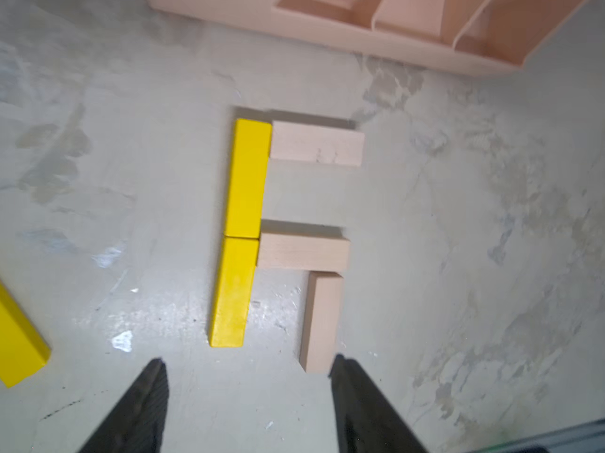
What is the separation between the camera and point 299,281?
302 mm

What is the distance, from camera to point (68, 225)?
214 millimetres

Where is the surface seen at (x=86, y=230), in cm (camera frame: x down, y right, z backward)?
(0.3, -16.3, -21.9)

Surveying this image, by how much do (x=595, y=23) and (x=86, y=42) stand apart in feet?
1.73

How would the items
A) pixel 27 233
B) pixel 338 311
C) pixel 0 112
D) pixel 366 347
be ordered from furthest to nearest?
1. pixel 366 347
2. pixel 338 311
3. pixel 27 233
4. pixel 0 112

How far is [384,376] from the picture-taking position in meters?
0.37

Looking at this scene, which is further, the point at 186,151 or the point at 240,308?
the point at 240,308

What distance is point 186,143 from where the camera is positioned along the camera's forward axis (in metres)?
0.24

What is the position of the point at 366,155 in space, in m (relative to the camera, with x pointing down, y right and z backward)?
(-0.063, 0.057, -0.301)

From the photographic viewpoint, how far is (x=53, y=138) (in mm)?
198

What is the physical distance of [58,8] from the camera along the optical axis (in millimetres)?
184

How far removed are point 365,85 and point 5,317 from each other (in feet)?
1.08

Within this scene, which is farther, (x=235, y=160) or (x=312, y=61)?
(x=312, y=61)

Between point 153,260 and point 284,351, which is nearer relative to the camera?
point 153,260

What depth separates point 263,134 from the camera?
0.801 ft

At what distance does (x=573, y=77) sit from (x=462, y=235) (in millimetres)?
218

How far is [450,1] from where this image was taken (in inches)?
10.30

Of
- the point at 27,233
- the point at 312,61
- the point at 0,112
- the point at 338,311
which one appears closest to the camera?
the point at 0,112

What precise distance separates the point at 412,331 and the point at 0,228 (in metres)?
0.39

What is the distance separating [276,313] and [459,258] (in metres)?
0.21

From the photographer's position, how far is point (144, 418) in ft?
0.24

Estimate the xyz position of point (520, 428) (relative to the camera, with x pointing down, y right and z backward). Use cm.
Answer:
(25.2, 28.7, -49.3)

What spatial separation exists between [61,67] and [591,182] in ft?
1.92
